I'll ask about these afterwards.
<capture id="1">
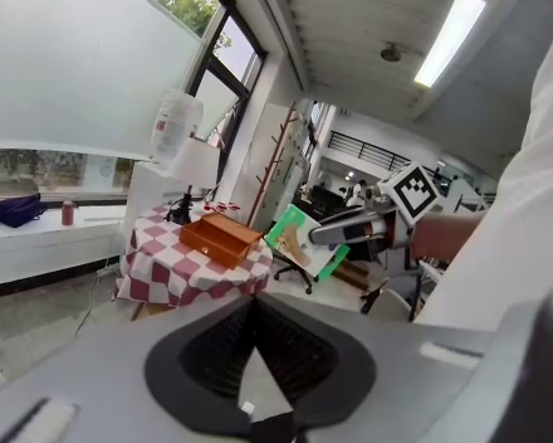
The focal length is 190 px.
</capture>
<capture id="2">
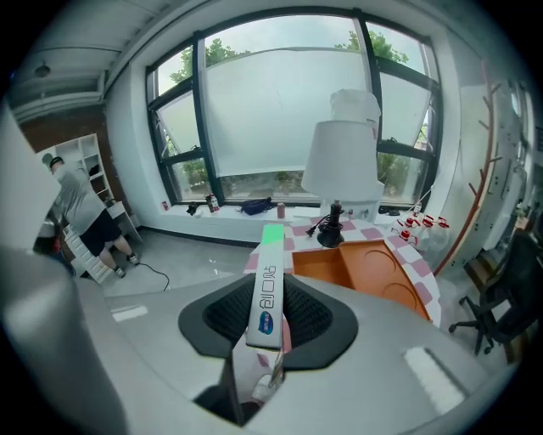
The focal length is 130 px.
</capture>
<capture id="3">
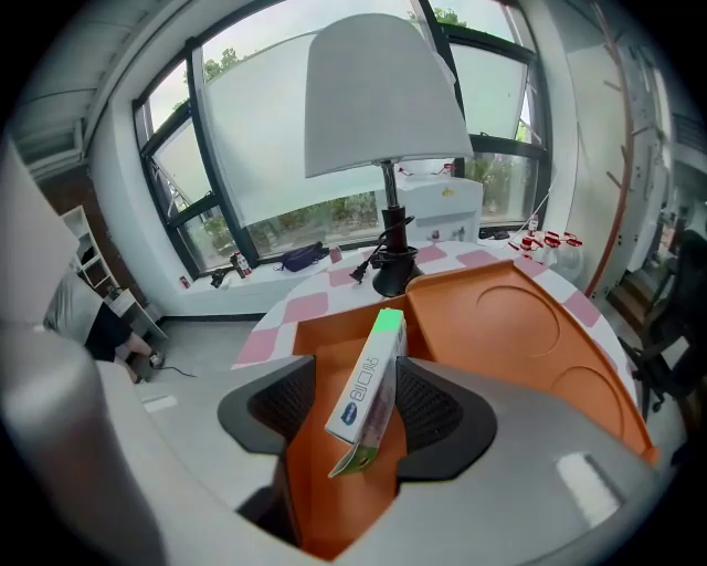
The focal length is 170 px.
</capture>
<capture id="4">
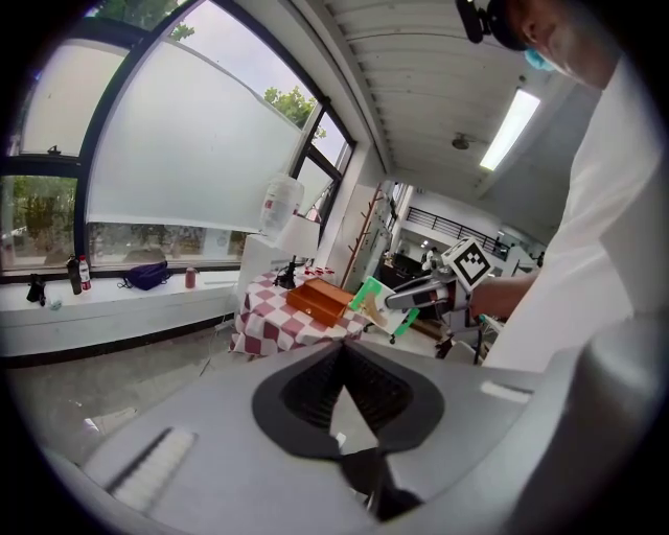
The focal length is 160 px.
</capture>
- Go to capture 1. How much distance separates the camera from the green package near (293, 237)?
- 29.8 centimetres
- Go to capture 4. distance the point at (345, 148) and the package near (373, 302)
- 276.8 centimetres
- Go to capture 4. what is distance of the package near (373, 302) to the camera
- 29.0 centimetres
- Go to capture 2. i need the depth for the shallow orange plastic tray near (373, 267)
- 24.2 centimetres
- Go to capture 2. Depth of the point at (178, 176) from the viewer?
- 161.1 centimetres
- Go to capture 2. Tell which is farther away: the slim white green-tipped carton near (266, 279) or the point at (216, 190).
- the point at (216, 190)
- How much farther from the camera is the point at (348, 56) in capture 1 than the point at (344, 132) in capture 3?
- 183.1 centimetres
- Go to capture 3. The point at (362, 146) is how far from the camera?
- 11.9 centimetres
